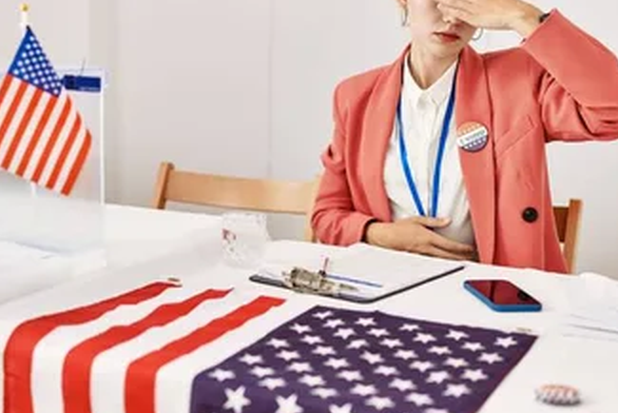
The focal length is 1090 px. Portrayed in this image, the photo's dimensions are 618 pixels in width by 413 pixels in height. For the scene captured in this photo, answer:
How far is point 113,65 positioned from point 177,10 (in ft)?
1.02

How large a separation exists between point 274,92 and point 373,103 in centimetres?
116

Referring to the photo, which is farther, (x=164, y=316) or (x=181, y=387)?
(x=164, y=316)

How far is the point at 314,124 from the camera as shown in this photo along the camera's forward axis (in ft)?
11.2

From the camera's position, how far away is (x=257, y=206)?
270 centimetres

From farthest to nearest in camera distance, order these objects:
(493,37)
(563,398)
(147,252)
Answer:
(493,37)
(147,252)
(563,398)

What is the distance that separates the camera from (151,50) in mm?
3617

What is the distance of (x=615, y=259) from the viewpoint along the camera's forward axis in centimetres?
309

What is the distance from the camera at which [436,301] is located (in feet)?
5.28

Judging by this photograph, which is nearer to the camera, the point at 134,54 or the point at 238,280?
the point at 238,280

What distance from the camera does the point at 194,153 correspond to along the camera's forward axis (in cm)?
362

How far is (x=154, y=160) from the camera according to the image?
12.1 feet

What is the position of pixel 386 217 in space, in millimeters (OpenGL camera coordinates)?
(162, -23, -2306)

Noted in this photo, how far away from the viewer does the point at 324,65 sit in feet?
11.1

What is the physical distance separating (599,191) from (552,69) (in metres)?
1.15

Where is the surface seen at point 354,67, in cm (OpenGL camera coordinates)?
(14, 42, -333)

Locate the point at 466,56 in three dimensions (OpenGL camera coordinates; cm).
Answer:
(32, 31, -227)

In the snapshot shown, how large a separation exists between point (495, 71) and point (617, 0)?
897 millimetres

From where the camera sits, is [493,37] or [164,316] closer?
[164,316]

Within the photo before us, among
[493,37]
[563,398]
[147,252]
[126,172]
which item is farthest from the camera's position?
[126,172]

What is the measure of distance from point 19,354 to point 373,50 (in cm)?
214

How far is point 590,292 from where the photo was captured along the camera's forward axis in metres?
1.66

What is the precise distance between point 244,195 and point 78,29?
1.19m
